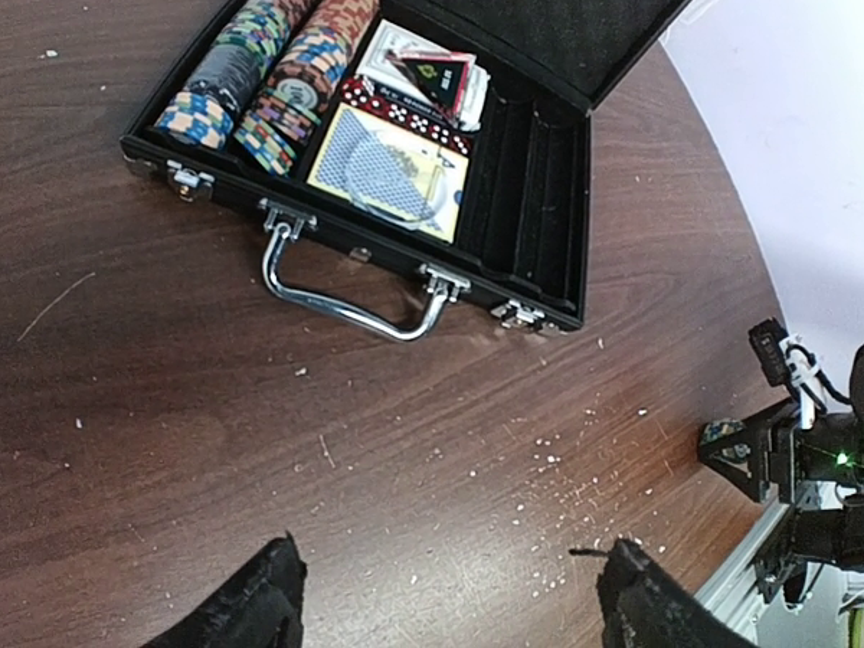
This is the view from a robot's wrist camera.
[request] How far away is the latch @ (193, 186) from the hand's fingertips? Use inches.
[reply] about 8.4 inches
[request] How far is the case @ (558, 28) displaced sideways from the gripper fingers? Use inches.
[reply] right 3.3 inches
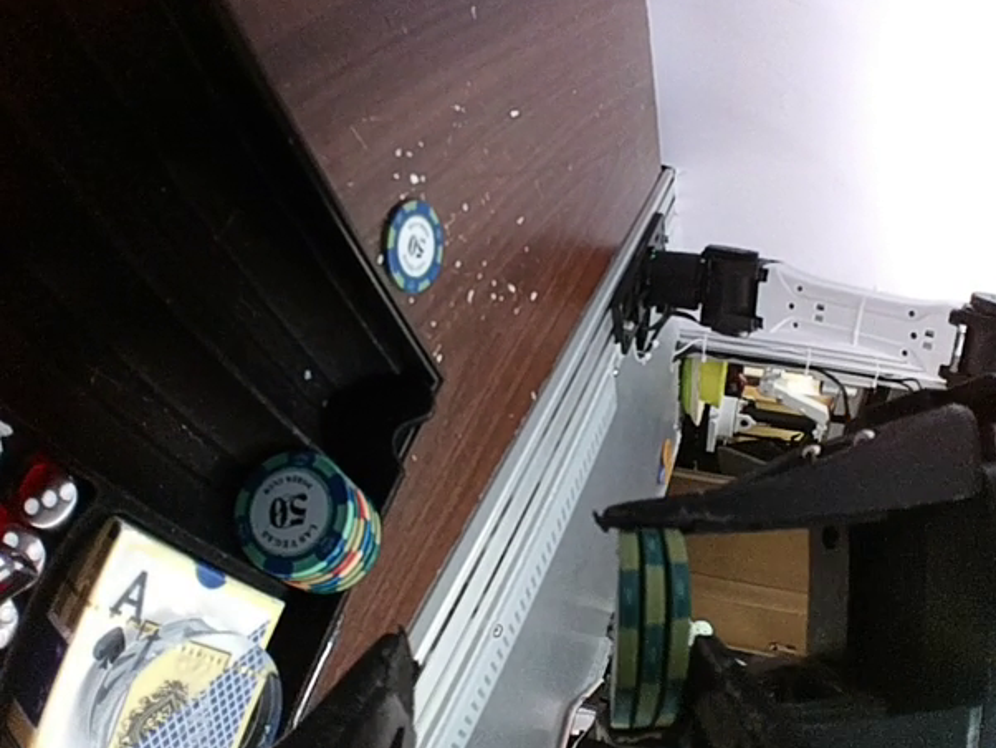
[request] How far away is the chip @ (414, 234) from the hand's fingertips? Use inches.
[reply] about 7.3 inches
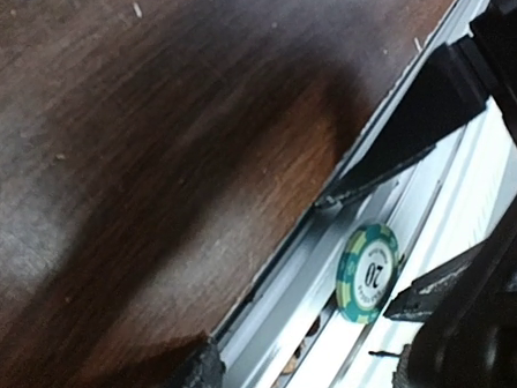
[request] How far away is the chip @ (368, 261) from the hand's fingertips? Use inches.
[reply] about 2.1 inches
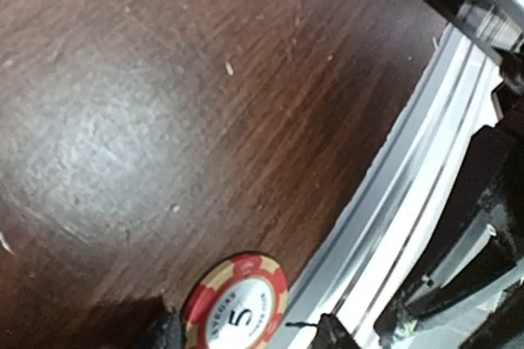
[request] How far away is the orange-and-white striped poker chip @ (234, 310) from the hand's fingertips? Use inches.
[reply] about 0.6 inches
